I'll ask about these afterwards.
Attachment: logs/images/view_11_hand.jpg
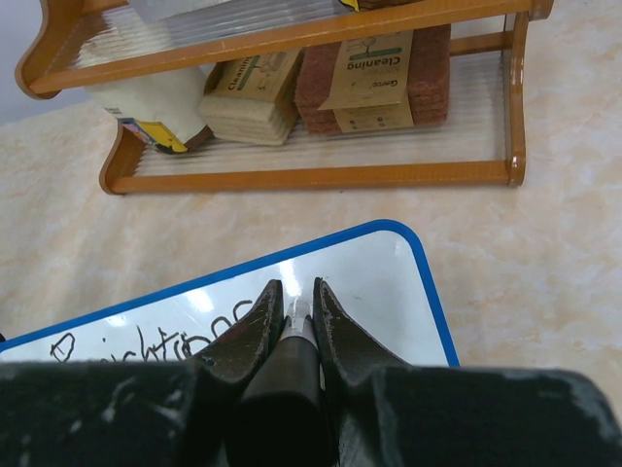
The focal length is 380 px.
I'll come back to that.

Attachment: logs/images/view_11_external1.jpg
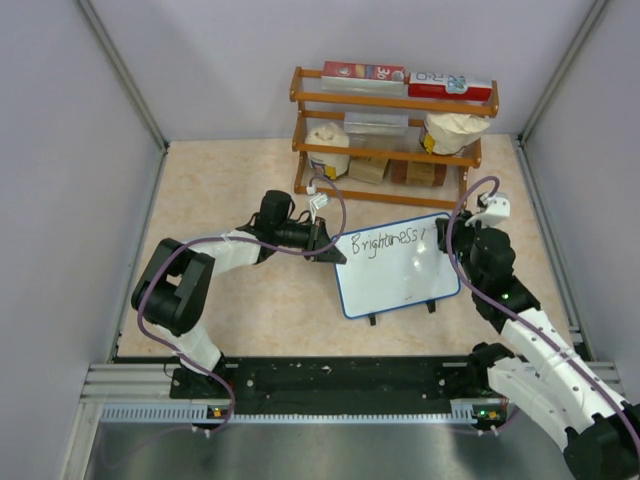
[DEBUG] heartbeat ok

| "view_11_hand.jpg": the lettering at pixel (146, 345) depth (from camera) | 9.4 inches |
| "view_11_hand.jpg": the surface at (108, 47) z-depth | 15.7 inches |
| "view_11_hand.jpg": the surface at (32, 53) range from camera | 15.8 inches |
